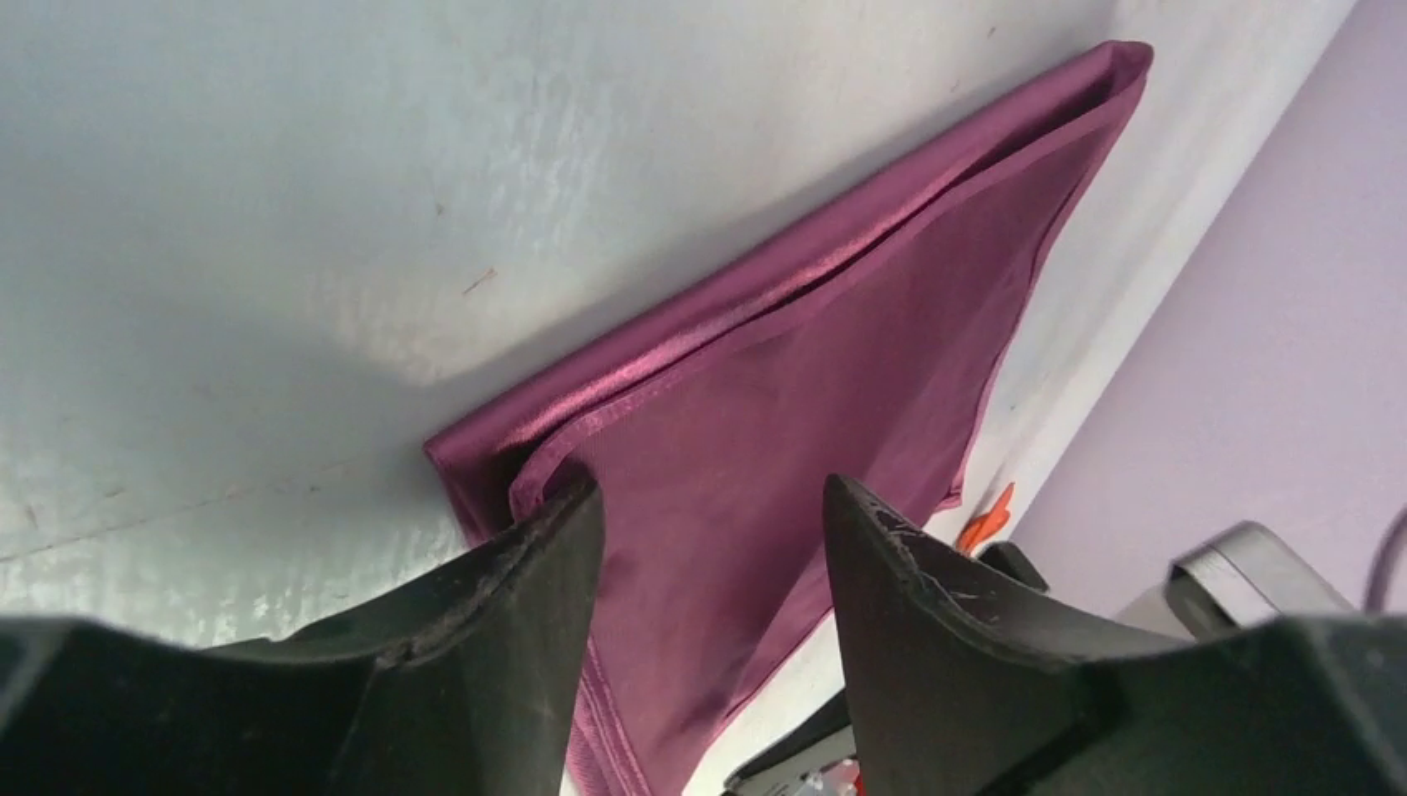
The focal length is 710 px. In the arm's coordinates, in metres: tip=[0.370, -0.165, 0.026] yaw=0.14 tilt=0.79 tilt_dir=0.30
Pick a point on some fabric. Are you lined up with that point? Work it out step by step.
Fabric: at (808, 368)
Spot straight below the gripper: (664, 458)
Error right in the picture ≈ 0.047 m
Error up in the picture ≈ -0.004 m
Picture right, in the arm's axes = (cos(yaw), sin(yaw)) = (cos(0.14), sin(0.14)) = (0.990, 0.140)
Picture up, in the arm's axes = (-sin(yaw), cos(yaw)) = (-0.140, 0.990)
Move = error right · picture right + error up · picture up = 0.047 · (0.990, 0.140) + (-0.004) · (-0.140, 0.990) = (0.047, 0.003) m
New position = tip + move = (0.370, -0.165) + (0.047, 0.003) = (0.417, -0.162) m
Length of the move = √(0.047² + 0.003²) = 0.047 m
Lined up (within 0.02 m)? 0.047 ≥ 0.02, so no
